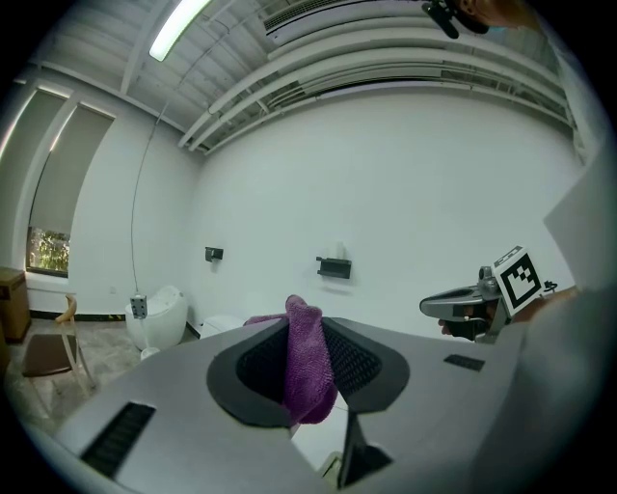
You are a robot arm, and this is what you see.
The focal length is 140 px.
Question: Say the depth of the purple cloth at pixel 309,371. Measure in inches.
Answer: 3.1 in.

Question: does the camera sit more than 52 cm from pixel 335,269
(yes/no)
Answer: Yes.

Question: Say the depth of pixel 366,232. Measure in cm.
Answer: 73.3 cm.

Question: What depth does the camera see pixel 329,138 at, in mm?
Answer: 909 mm.

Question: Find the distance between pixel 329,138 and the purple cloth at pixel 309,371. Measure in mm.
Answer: 1222 mm.

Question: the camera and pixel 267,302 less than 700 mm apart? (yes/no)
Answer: No.

